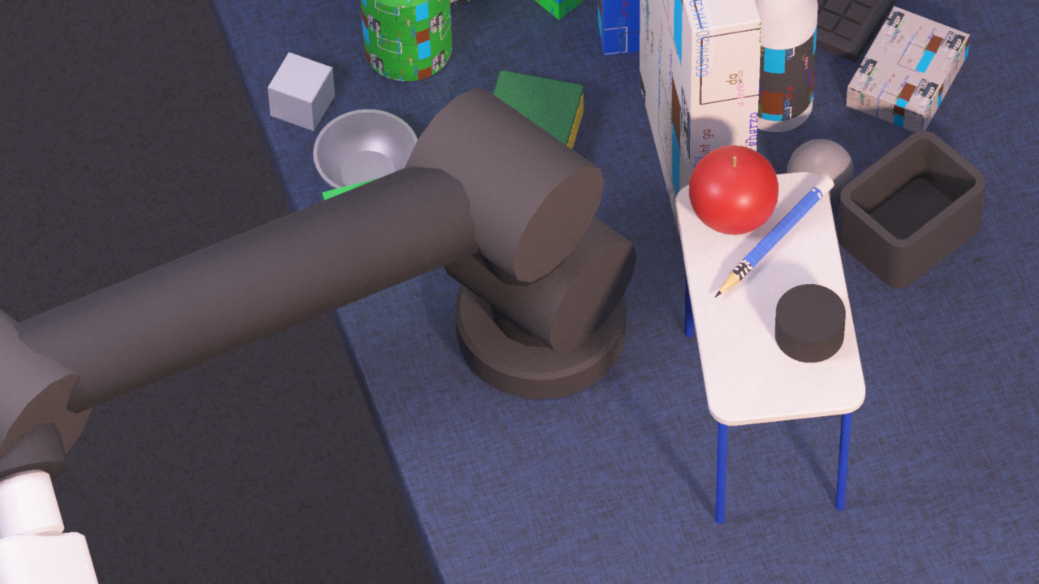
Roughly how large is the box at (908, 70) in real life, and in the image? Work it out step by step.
True size ≈ 7.3 cm
Edges: (869, 48), (946, 91)
Size in the image = √((946 - 869)² + (91 - 48)²) = 88 px
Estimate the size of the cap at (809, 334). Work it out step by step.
True size ≈ 5.9 cm
Edges: (808, 362), (812, 284)
Size in the image = √((812 - 808)² + (362 - 284)²) = 78 px
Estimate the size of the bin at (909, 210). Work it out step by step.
True size ≈ 11.7 cm
Edges: (852, 255), (969, 163)
Size in the image = √((969 - 852)² + (255 - 163)²) = 149 px
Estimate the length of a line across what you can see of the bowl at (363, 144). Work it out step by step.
True size ≈ 8.3 cm
Edges: (313, 158), (413, 132)
Size in the image = √((413 - 313)² + (158 - 132)²) = 103 px
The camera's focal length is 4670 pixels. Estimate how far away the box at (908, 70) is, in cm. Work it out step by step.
Depth = focal length · true size / size in the image = 4670 · 7.3 / 88 = 387.4 cm
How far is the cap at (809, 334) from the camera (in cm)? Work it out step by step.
Depth = focal length · true size / size in the image = 4670 · 5.9 / 78 = 353.2 cm
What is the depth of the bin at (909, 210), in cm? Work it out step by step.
Depth = focal length · true size / size in the image = 4670 · 11.7 / 149 = 366.7 cm
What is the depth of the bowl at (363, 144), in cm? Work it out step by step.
Depth = focal length · true size / size in the image = 4670 · 8.3 / 103 = 376.3 cm
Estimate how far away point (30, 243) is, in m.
4.580
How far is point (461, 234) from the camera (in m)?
3.432
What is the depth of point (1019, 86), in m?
3.804
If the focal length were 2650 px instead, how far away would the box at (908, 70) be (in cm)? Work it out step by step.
Depth = focal length · true size / size in the image = 2650 · 7.3 / 88 = 219.8 cm
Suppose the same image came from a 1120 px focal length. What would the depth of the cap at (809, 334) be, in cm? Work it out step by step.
Depth = focal length · true size / size in the image = 1120 · 5.9 / 78 = 84.7 cm
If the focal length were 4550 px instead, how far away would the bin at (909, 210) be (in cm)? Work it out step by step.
Depth = focal length · true size / size in the image = 4550 · 11.7 / 149 = 357.3 cm
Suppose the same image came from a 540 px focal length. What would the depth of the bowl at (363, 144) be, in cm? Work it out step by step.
Depth = focal length · true size / size in the image = 540 · 8.3 / 103 = 43.5 cm
